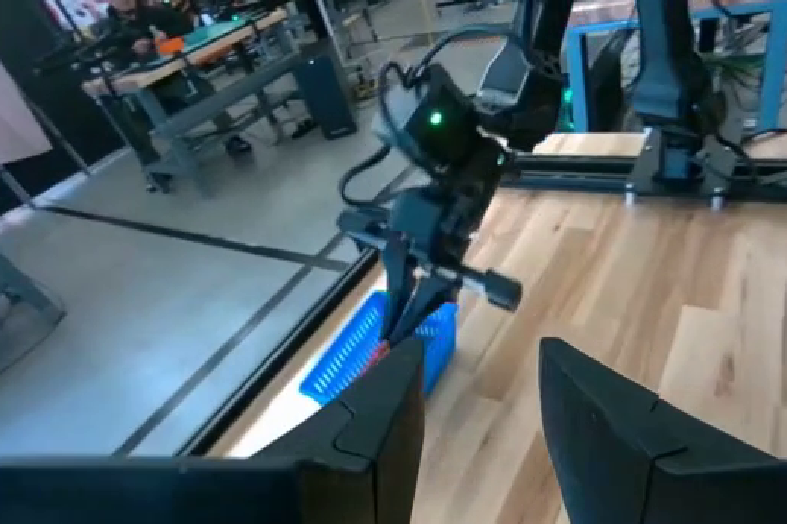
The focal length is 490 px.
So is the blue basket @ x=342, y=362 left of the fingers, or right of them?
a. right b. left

b. left

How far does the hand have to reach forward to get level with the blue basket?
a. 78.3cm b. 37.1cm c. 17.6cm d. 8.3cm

b. 37.1cm

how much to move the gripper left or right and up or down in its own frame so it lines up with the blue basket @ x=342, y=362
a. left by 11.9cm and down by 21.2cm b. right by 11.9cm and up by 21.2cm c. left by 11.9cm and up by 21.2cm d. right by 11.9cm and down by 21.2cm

a. left by 11.9cm and down by 21.2cm

